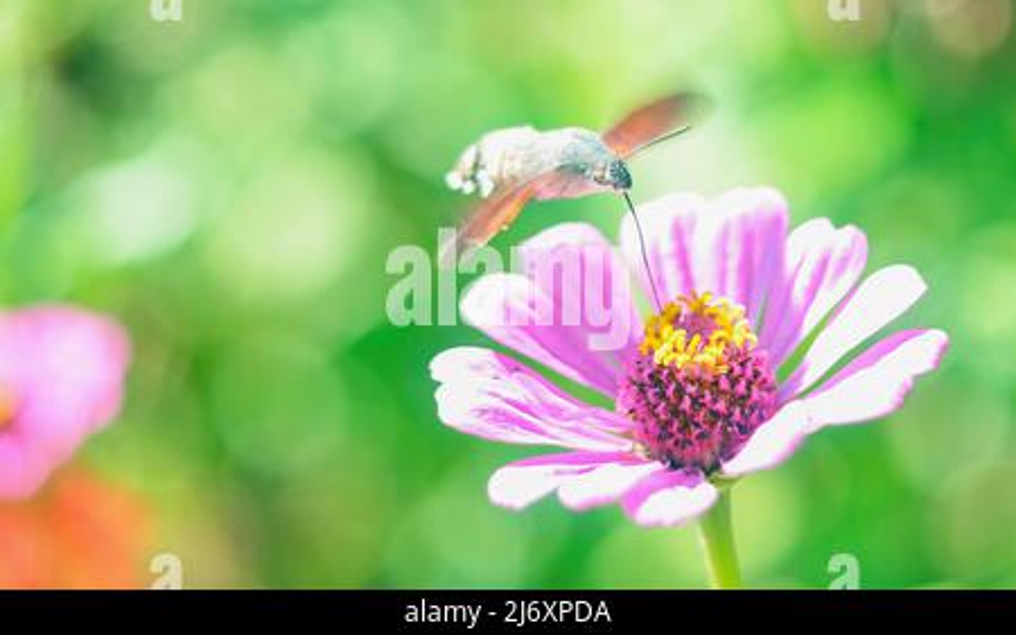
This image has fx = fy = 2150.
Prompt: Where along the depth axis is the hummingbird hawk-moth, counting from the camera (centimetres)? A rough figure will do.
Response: ~26 centimetres

